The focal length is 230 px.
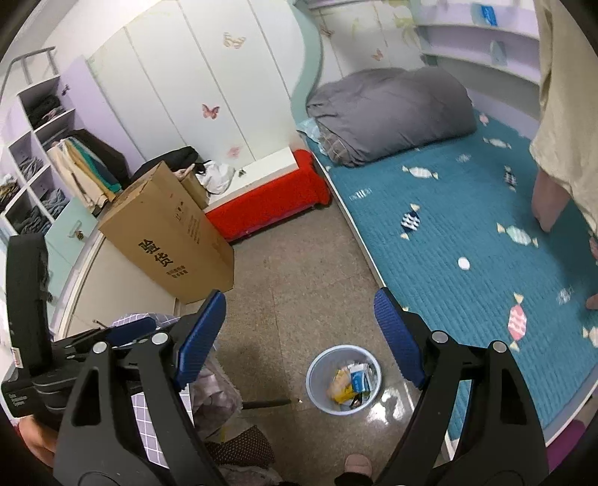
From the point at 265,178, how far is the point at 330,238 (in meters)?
0.546

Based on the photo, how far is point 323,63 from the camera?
4.024 ft

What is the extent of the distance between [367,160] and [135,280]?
1.448m

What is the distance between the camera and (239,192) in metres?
1.416

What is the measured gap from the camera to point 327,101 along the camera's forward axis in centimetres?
115.7

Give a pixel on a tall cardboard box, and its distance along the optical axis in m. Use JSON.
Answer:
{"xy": [172, 232], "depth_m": 1.043}

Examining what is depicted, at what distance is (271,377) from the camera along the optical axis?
0.925m

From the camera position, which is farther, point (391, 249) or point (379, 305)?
point (391, 249)

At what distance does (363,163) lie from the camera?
40.17 inches

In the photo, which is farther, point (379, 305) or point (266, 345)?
point (266, 345)

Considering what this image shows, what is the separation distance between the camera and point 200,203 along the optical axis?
1393mm

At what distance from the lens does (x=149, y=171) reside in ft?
3.466

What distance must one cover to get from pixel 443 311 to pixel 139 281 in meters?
1.499

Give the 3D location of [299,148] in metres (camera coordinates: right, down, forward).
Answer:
(-0.010, -0.602, 1.632)

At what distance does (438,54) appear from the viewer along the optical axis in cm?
101.8

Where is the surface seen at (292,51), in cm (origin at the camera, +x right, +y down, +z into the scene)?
(-5.2, -113.7, 114.6)

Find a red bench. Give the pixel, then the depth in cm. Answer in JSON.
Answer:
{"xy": [269, 202], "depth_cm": 145.2}

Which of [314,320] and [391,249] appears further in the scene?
[314,320]

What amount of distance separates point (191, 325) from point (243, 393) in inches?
44.75
